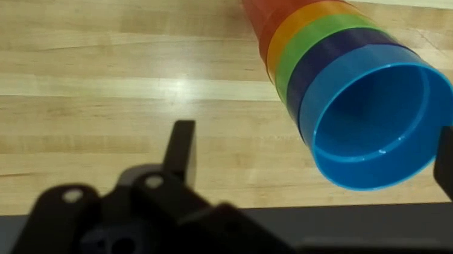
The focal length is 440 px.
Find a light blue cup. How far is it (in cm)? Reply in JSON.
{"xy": [378, 108], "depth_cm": 31.9}
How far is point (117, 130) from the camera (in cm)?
52.2
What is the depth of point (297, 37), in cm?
30.2
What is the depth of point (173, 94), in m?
0.51
